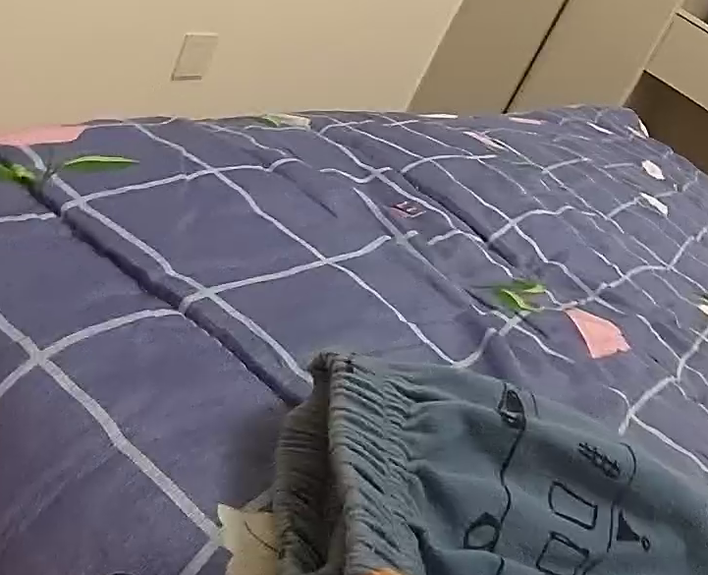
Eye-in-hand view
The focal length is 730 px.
what is distance of the elastic waistband at (x=376, y=410) to the camera
Reply in plain English. -> The range from the camera to the elastic waistband at (x=376, y=410) is 0.176 m.
Answer this for the image: the spot at (x=256, y=41) closer to the camera than the spot at (x=276, y=460)? -> no
Could you check which is nearer to the camera, the spot at (x=161, y=370) or the spot at (x=181, y=175)? Reply in plain English. -> Looking at the spot at (x=161, y=370) and the spot at (x=181, y=175), the camera sits closer to the spot at (x=161, y=370).
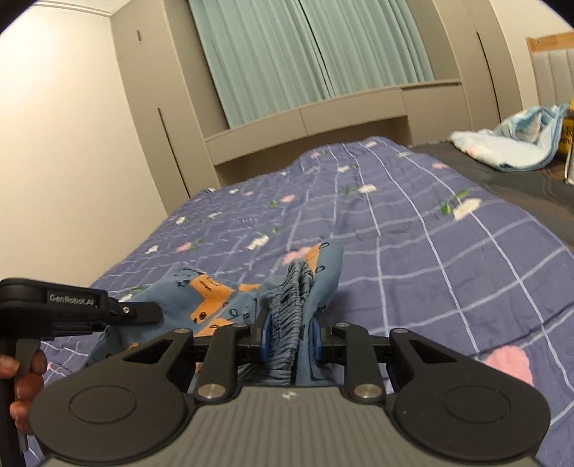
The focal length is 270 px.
what is distance of the spot at (x=353, y=247) to the camera
Reply in plain English. -> The range from the camera to the spot at (x=353, y=247) is 0.336 m.
Answer this for the image: the gathered waistband at (x=292, y=305) closer to the camera than the spot at (x=125, y=183)? -> yes
Could you check which is nearer to the camera, the spot at (x=374, y=90) or the spot at (x=129, y=184)? Reply in plain English. -> Looking at the spot at (x=374, y=90) and the spot at (x=129, y=184), the camera sits closer to the spot at (x=374, y=90).
